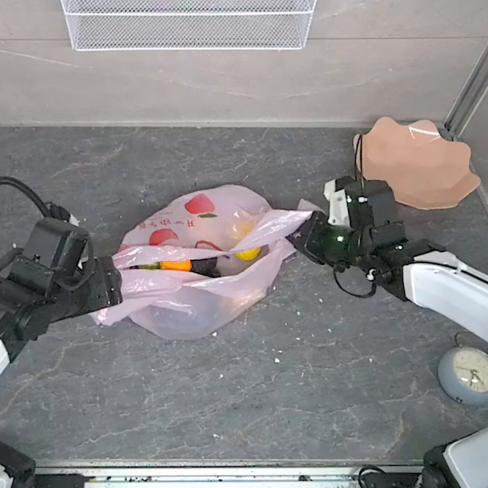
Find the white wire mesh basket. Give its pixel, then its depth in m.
(257, 10), 0.951 m
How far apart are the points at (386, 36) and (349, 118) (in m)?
0.227
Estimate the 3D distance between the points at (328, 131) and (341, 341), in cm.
50.7
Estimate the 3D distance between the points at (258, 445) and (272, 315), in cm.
21.7
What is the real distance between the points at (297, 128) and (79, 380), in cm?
72.6
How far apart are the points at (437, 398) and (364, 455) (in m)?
0.156
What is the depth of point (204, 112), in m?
1.234
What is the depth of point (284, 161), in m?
1.172
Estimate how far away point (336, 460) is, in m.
0.797
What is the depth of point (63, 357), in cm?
89.0
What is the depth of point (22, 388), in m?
0.860
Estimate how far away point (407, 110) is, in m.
1.234
